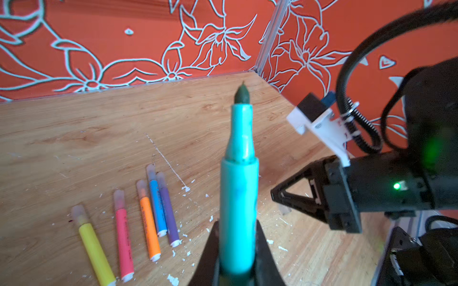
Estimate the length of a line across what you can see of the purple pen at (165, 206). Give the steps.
Real size ≈ 13.5 cm
Edges: (158, 172), (175, 246)
Apparent size = sqrt((175 - 158)^2 + (246 - 172)^2) = 76 px
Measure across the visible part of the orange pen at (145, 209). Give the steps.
Real size ≈ 13.4 cm
Edges: (140, 180), (156, 260)
Apparent size = sqrt((156 - 140)^2 + (260 - 180)^2) = 82 px
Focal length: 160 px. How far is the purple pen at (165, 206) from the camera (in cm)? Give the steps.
Depth = focal length * real size / apparent size = 160 * 13.5 / 76 = 28.4 cm
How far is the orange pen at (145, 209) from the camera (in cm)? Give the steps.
Depth = focal length * real size / apparent size = 160 * 13.4 / 82 = 26.1 cm
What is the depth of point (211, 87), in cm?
61.1
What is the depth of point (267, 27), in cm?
72.5
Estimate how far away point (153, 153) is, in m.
0.372
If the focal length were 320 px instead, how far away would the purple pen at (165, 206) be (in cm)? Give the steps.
Depth = focal length * real size / apparent size = 320 * 13.5 / 76 = 56.8 cm
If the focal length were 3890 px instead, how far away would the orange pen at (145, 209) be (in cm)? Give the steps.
Depth = focal length * real size / apparent size = 3890 * 13.4 / 82 = 635.7 cm
